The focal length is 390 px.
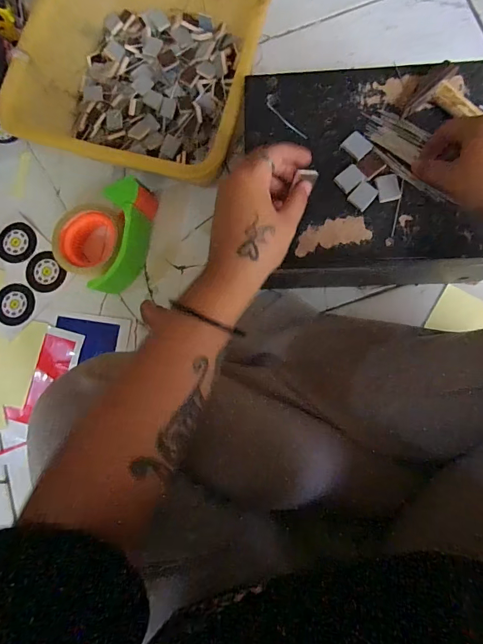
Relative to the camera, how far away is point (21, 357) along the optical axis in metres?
0.553

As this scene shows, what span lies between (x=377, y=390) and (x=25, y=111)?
496 millimetres

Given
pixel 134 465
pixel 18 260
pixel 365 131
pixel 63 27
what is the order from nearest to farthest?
pixel 134 465, pixel 365 131, pixel 63 27, pixel 18 260

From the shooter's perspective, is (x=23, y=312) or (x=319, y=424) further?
(x=23, y=312)

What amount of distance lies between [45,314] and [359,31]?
1.944 ft

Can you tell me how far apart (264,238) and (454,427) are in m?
0.239

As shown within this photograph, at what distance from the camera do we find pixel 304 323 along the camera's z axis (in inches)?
17.77

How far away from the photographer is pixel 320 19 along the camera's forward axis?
0.522m

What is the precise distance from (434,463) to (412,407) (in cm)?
5.0

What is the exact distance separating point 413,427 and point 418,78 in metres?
0.344

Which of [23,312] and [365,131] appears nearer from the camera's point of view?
[365,131]

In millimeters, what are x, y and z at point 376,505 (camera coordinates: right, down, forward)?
(126, 168, 361)

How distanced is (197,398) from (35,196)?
0.461 metres

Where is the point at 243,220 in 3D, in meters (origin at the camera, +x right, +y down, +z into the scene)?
(0.002, -0.075, 0.279)

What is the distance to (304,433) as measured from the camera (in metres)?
0.386

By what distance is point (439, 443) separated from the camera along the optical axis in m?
0.344

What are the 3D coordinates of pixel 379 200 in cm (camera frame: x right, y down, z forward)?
(13.5, -11.8, 35.8)

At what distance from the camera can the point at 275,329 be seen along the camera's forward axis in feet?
1.463

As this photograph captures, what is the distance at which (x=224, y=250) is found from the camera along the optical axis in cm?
28.6

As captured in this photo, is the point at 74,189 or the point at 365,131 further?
the point at 74,189

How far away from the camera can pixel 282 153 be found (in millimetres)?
300

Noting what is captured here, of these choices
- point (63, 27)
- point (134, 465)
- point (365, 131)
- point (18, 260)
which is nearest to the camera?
point (134, 465)

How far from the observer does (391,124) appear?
1.187ft
